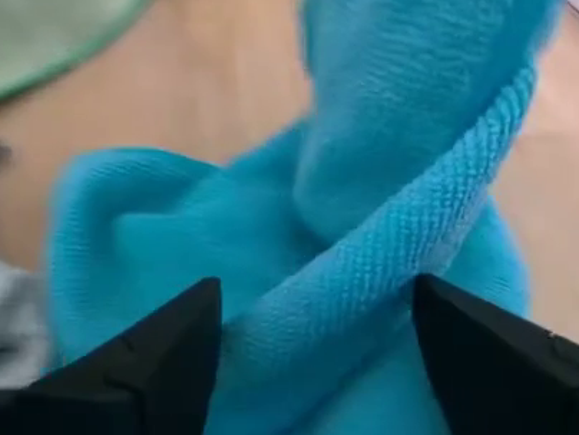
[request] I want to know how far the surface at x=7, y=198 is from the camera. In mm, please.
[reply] The camera is 170 mm from the surface at x=7, y=198.
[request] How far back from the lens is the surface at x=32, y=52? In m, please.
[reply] Its depth is about 0.208 m.
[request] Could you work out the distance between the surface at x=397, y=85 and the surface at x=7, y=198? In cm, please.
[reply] I get 14.8 cm.
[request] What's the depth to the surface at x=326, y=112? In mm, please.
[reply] I'd estimate 116 mm.
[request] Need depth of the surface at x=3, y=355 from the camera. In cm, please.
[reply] 12.2 cm from the camera.
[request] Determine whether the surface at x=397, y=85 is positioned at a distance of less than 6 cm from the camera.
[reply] No
